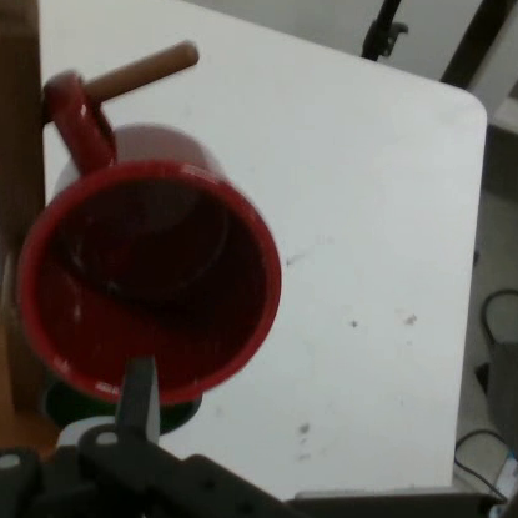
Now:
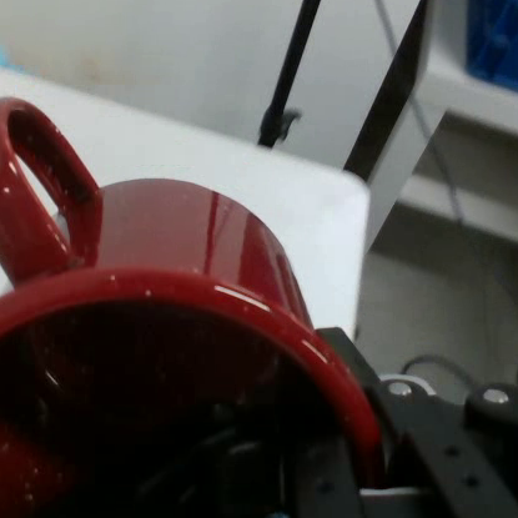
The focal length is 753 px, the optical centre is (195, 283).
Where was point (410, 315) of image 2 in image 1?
[490, 245]
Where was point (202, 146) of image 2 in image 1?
[316, 58]
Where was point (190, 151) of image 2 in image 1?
[303, 63]
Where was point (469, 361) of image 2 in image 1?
out of view
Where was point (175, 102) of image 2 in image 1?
[263, 16]
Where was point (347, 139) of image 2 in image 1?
[442, 58]
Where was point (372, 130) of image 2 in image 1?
[460, 51]
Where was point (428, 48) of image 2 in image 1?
out of view
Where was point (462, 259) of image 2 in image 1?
out of view
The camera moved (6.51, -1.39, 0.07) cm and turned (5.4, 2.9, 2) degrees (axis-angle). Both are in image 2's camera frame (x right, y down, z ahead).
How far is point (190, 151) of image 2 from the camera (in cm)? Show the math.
Match in image 1: (303, 63)
Lens distortion: small
Corrected for the turn = (303, 63) rotated by (-5.4, -2.9, -2) degrees = (256, 136)
Shift in x = 256 - 190 = 66 px
Pixels from centre = 256 - 195 = 61 px
Depth = (focal length * move right - pixels from centre * move ahead) / shift = (753 * 6.51 - 61 * 0.07) / 66 = (4902.03 - 4.27) / 66 = 4897.76 / 66 = 74.2 cm
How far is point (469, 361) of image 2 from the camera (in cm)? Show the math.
Match in image 1: out of view, so can't triangulate
Depth ≈ 135.0 cm
